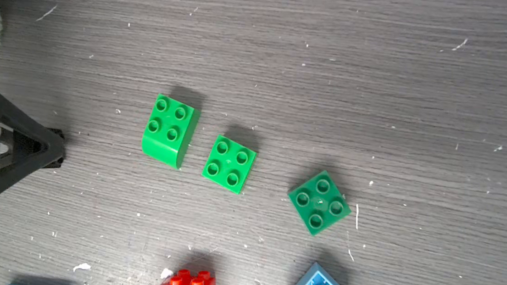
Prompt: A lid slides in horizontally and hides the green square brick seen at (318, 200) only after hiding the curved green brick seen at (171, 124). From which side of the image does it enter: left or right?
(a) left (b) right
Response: (a)

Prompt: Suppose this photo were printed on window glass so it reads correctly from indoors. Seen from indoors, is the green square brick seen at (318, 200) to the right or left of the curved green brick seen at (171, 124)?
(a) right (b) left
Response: (a)

